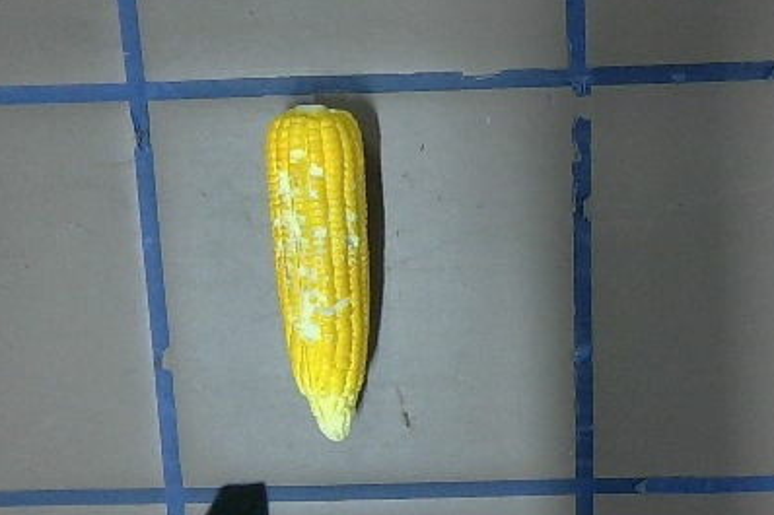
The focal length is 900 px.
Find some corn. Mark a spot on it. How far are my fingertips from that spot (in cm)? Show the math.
Where the fingertips would meet: at (536, 501), depth ≈ 16.0 cm
Corn: at (316, 166), depth ≈ 43.9 cm
Ahead = object depth − fingertip depth = 43.9 − 16.0 = 27.9 cm
Right of the fingertips ≈ -8.5 cm
Down from the fingertips ≈ -6.3 cm
Total distance = √(ahead² + right² + down²) = √(27.9² + (-8.5)² + (-6.3)²) = 29.8 cm
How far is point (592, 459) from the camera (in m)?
0.52
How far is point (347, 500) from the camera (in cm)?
52.3
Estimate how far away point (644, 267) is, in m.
0.50
